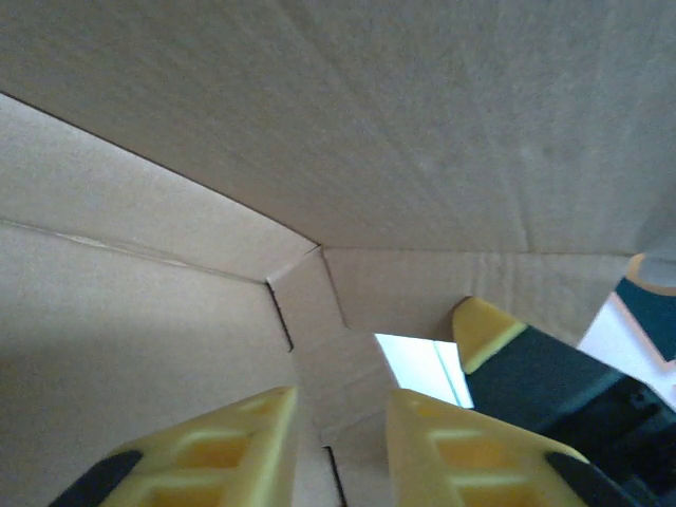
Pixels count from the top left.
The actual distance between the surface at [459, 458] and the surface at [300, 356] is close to 18.7 centimeters.
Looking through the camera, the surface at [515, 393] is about 16.6 centimeters away.
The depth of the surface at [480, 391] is 17.4 centimeters.
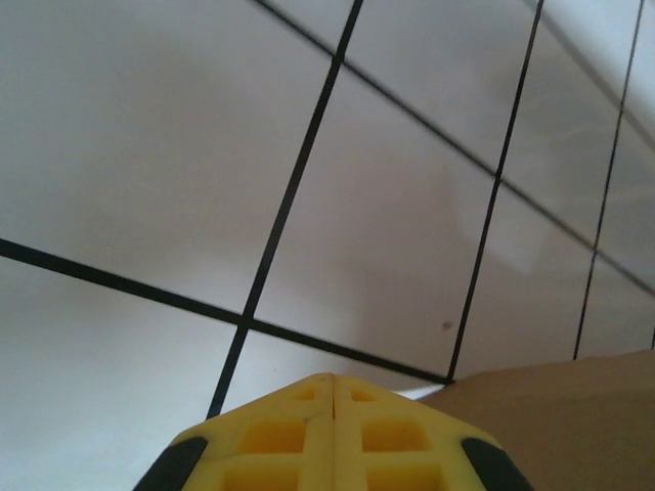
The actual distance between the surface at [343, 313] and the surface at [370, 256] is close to 2.5 centimeters.
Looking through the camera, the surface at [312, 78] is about 14.3 centimeters away.
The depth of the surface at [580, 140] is 23.7 centimeters.
